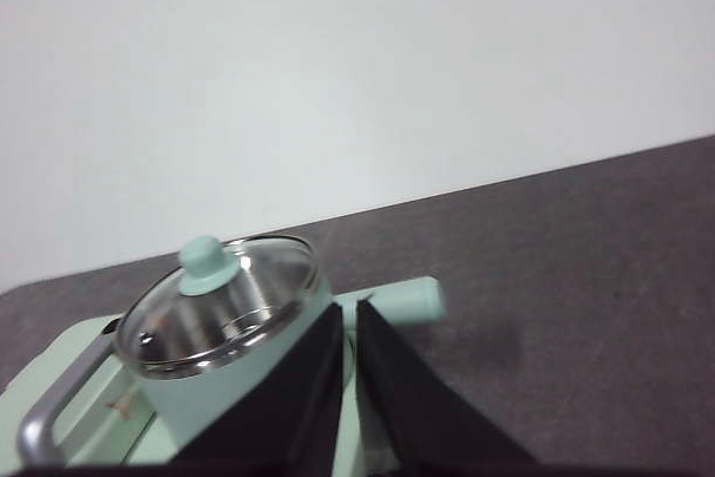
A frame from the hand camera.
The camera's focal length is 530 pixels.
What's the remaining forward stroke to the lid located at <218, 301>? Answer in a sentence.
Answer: In the pointing direction, the distance still to close between the jaws and the lid located at <218, 301> is 228 mm.
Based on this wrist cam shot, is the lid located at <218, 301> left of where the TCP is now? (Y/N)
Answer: Y.
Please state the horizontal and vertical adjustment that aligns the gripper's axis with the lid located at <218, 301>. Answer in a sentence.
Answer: To center the lid located at <218, 301> on the tool axis, the gripper moves 93 mm left and 142 mm down.
